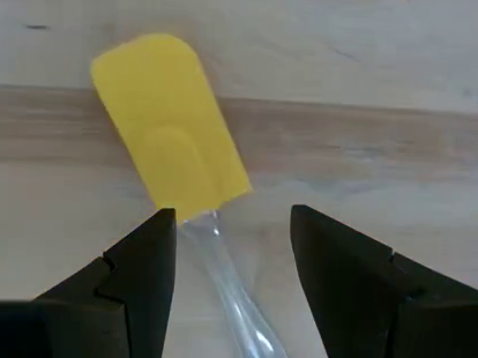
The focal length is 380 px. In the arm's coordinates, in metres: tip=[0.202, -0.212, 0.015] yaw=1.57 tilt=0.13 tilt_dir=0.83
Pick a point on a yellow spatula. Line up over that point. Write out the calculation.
Yellow spatula: at (169, 125)
Where the gripper would land: (220, 187)
Gap right in the picture: about -0.016 m
Gap up in the picture: about 0.022 m
Picture right, in the arm's axes = (cos(yaw), sin(yaw)) = (cos(1.57), sin(1.57)) = (0.001, 1.000)
Picture up, in the arm's axes = (-sin(yaw), cos(yaw)) = (-1.000, 0.001)
Move = gap right * picture right + gap up * picture up = -0.016 * (0.001, 1.000) + 0.022 * (-1.000, 0.001) = (-0.022, -0.016) m
Goal = tip + move = (0.202, -0.212) + (-0.022, -0.016) = (0.180, -0.228) m
Distance to move = sqrt((-0.022)^2 + (-0.016)^2) = 0.027 m
Lined up before moving (within 0.02 m)? 0.027 >= 0.02, so no
